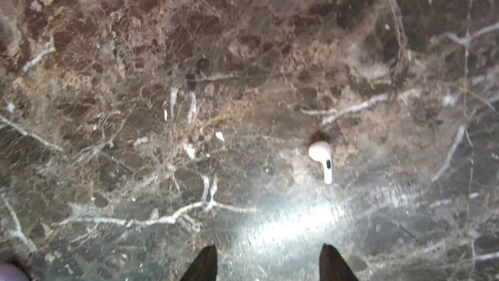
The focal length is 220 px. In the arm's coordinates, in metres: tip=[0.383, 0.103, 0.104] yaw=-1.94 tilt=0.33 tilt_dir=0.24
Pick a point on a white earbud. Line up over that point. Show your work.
White earbud: pixel (320, 151)
Spot straight below the gripper: (285, 174)
Error right in the image ≈ 0.027 m
Error up in the image ≈ 0.021 m
Image right, in the arm's axes = (cos(yaw), sin(yaw)) = (cos(-1.94), sin(-1.94)) = (-0.361, -0.933)
Image up, in the arm's axes = (-sin(yaw), cos(yaw)) = (0.933, -0.361)
Move = error right × image right + error up × image up = 0.027 × (-0.361, -0.933) + 0.021 × (0.933, -0.361) = (0.010, -0.033) m
Target = tip + move = (0.383, 0.103) + (0.010, -0.033) = (0.393, 0.070) m
Length of the move = √(0.010² + (-0.033)²) = 0.034 m
Lined up already (within 0.02 m)? 0.034 ≥ 0.02, so no
